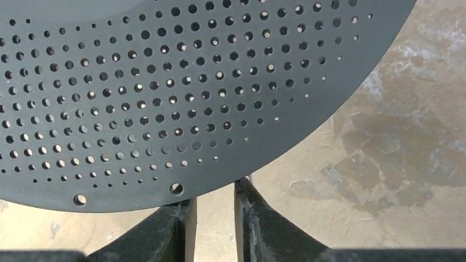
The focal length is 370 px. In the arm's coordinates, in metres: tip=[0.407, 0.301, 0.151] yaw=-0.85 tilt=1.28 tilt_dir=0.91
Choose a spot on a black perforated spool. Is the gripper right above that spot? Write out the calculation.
Black perforated spool: pixel (96, 84)
Where the gripper would land: (214, 184)
Error right in the picture: about 0.000 m
Error up in the picture: about 0.016 m
Picture right, in the arm's axes = (cos(yaw), sin(yaw)) = (cos(-0.85), sin(-0.85)) = (0.660, -0.751)
Picture up, in the arm's axes = (-sin(yaw), cos(yaw)) = (0.751, 0.660)
Move = error right * picture right + error up * picture up = 0.000 * (0.660, -0.751) + 0.016 * (0.751, 0.660) = (0.012, 0.011) m
Target = tip + move = (0.407, 0.301) + (0.012, 0.011) = (0.419, 0.312) m
Length of the move = sqrt(0.012^2 + 0.011^2) = 0.016 m
Lined up (within 0.02 m)? 0.016 < 0.02, so yes
